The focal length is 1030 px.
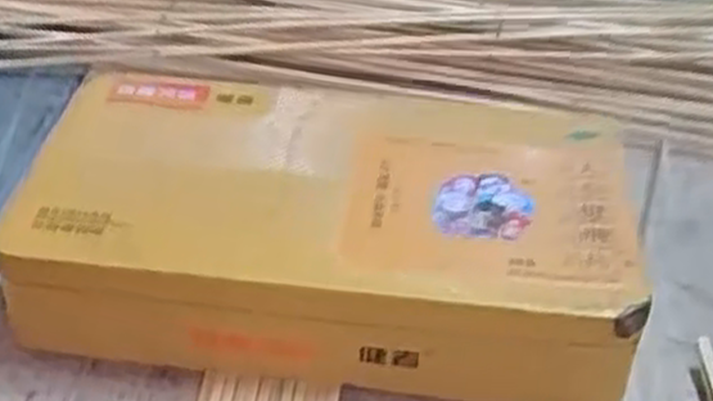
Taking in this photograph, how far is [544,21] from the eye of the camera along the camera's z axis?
0.447 metres

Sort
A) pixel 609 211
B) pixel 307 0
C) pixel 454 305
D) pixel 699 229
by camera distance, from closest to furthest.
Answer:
pixel 454 305
pixel 609 211
pixel 699 229
pixel 307 0

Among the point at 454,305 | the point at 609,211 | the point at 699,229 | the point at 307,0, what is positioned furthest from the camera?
the point at 307,0

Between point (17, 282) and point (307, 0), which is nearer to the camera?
point (17, 282)

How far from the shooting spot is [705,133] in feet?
1.361

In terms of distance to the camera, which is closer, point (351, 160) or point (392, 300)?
point (392, 300)

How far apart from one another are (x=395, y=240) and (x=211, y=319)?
0.058 meters

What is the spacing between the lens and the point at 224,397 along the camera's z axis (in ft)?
0.965

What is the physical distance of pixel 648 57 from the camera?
0.437m

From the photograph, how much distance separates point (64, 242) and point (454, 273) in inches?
4.36

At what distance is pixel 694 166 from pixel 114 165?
0.220 meters

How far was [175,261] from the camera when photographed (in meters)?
0.284

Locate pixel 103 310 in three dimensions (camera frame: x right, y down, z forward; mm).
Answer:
(-72, 31, 292)

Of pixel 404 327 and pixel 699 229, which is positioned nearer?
pixel 404 327

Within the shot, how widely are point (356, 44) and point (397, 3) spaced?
0.098ft

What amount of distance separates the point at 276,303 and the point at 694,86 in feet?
0.757

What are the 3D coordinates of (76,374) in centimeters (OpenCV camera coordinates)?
(-8.3, 5.2, 30.2)

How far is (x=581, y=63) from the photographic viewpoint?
0.436 metres

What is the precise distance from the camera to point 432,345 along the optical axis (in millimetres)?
287

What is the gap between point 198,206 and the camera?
301 mm

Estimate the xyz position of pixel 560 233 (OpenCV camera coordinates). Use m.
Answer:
(0.059, 0.010, 0.303)

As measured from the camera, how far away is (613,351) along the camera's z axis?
11.11 inches

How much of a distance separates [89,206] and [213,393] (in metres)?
0.066
